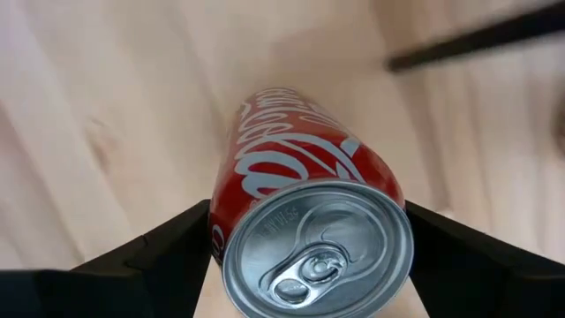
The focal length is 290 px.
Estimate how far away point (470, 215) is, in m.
0.213
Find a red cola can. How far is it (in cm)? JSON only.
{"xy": [308, 203], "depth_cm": 7.1}
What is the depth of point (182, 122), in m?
0.193
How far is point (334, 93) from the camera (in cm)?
19.0
